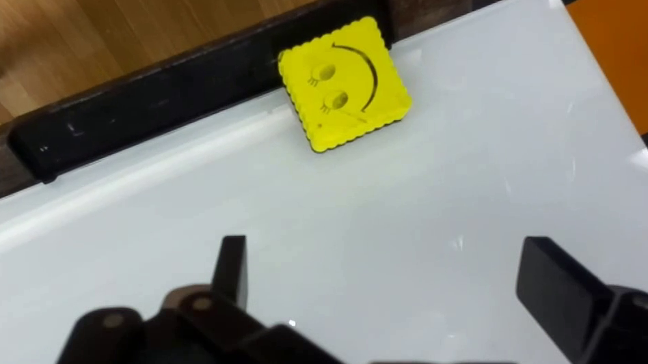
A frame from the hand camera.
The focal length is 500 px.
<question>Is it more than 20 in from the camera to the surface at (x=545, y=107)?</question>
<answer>No.</answer>
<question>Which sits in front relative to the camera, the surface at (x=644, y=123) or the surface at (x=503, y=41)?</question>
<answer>The surface at (x=503, y=41).</answer>
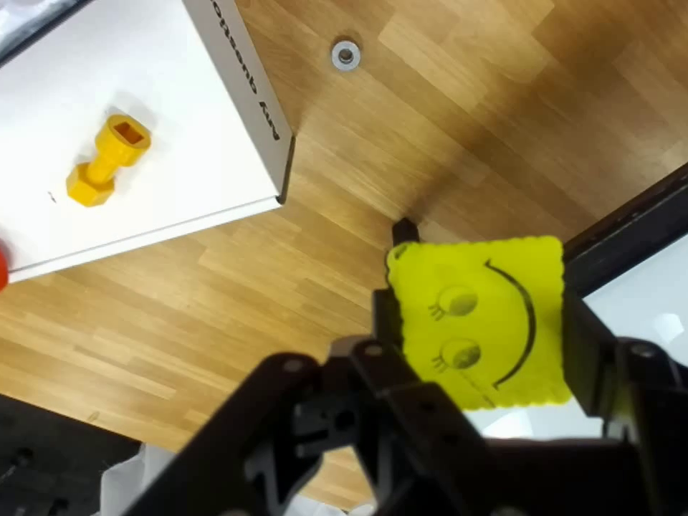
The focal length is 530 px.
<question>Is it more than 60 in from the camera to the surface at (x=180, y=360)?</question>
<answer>No.</answer>
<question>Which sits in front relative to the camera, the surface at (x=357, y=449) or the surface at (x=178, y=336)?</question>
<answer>The surface at (x=357, y=449).</answer>
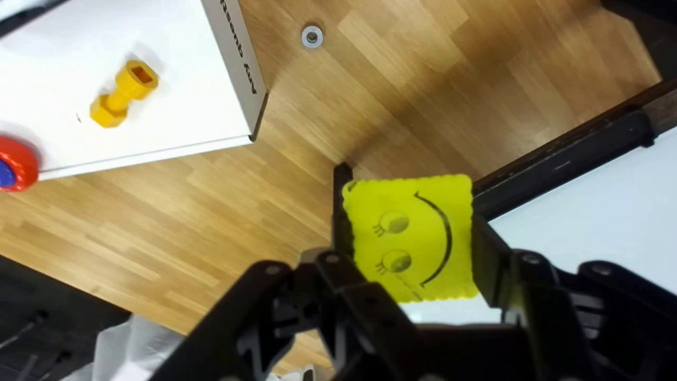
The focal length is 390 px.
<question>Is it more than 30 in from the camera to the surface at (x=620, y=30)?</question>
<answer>No.</answer>
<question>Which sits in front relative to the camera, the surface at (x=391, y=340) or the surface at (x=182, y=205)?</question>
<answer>The surface at (x=391, y=340).</answer>
